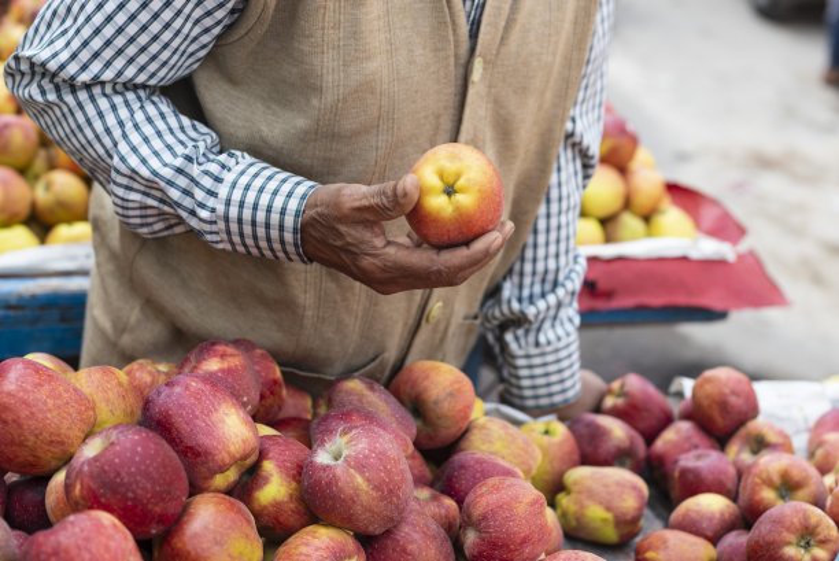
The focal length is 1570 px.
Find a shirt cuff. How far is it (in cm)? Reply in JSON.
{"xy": [263, 211], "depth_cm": 132.5}
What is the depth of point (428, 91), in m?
1.39
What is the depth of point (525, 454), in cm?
141.8
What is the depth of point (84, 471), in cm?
109.3
